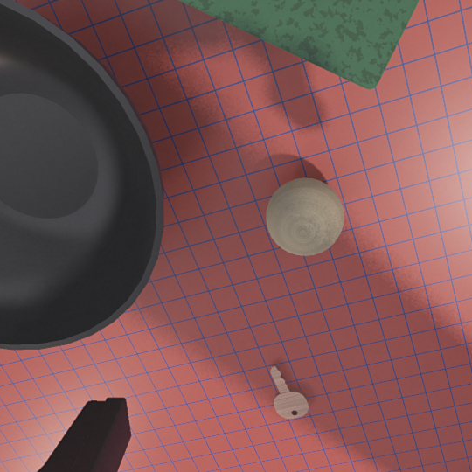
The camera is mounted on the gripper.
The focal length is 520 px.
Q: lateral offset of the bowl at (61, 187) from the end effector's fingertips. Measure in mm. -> From here, 127 mm to the left.
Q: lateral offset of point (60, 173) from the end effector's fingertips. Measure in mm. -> From here, 126 mm to the left.
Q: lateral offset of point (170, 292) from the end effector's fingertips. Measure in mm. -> From here, 79 mm to the left.
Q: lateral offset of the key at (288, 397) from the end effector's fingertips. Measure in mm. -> From here, 14 mm to the left.
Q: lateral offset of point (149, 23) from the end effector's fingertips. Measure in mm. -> From here, 74 mm to the left.
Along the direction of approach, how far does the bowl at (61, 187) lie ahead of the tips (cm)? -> 14.7 cm more.
